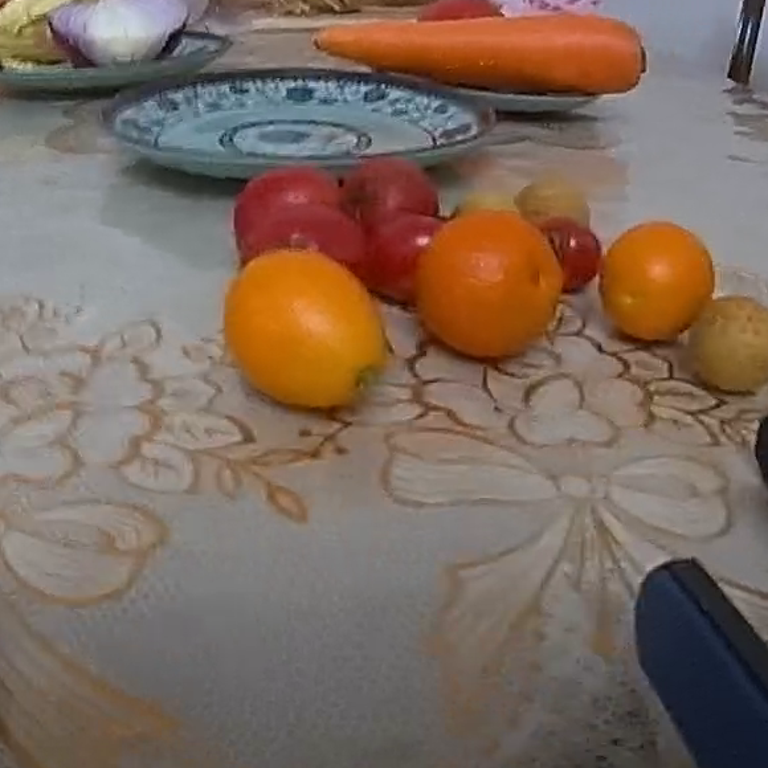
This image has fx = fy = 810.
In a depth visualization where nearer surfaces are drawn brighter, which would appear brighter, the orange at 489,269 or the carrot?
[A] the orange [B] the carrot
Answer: [A]
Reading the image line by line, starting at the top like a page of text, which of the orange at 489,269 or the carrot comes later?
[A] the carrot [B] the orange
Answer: [B]
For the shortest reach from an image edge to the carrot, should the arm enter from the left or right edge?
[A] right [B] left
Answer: [A]
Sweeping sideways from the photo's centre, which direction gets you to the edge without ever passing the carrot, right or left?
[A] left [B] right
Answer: [A]
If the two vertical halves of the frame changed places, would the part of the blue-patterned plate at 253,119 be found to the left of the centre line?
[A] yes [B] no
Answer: [B]
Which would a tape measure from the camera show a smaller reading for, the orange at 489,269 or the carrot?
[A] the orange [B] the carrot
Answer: [A]
